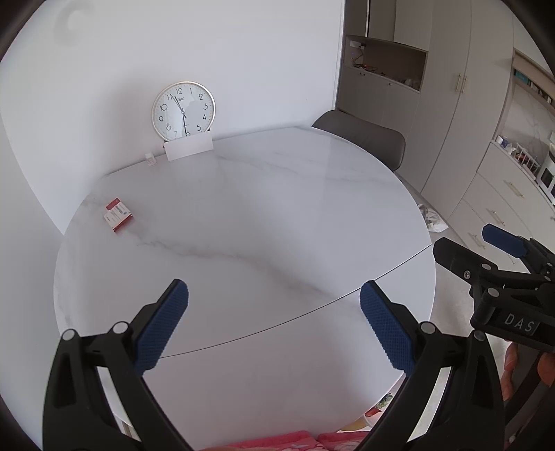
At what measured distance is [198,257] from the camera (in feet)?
1.420

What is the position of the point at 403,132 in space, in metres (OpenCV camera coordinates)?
(1.246, -0.903, 1.620)

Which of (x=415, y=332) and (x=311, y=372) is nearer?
(x=415, y=332)

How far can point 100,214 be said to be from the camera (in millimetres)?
511

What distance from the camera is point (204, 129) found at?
658 mm

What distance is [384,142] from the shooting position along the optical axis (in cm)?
77.6

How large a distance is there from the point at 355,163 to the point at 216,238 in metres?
0.541

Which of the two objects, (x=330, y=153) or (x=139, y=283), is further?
(x=330, y=153)

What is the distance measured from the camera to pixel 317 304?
1.230ft

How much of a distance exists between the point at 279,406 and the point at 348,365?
137 mm

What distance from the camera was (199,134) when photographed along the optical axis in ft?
2.101

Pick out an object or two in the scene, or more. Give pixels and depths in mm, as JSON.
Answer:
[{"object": "white card", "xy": [189, 147], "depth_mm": 657}, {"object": "wall clock", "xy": [183, 112], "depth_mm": 594}, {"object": "round white marble table", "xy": [263, 222], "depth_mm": 504}, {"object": "tiny bottle", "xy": [150, 160], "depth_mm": 672}]

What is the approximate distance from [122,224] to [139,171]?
0.276 meters

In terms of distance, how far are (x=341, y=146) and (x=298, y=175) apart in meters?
0.296

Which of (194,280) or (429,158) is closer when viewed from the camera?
(194,280)

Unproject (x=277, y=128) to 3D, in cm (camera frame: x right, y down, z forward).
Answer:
(1.7, -42.7, 86.0)

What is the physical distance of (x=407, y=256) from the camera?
17.49 inches

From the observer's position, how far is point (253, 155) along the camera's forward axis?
70.1 cm
